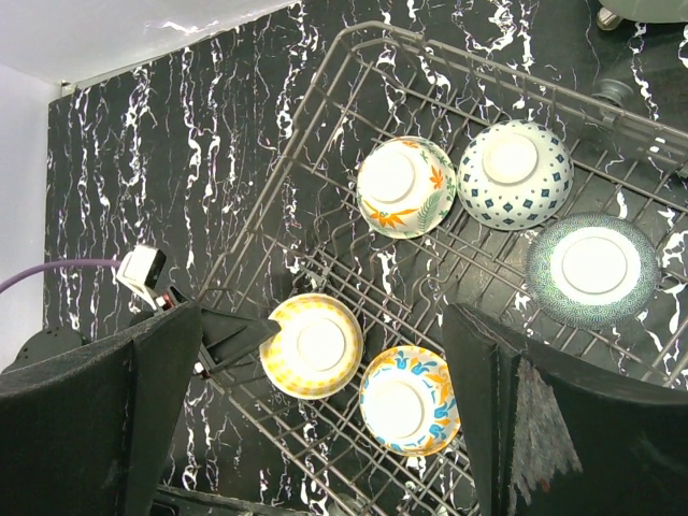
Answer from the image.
Q: how far in front of the tool tip is the yellow dotted bowl at <312, 359>, along the approach
A: Around 134 mm
Q: how far in front of the tool tip is the blue-dotted bowl at <517, 166>, along the approach
A: Around 237 mm
Q: Would you say the blue-dotted bowl at <517, 166> is left or right of the gripper?
A: Right
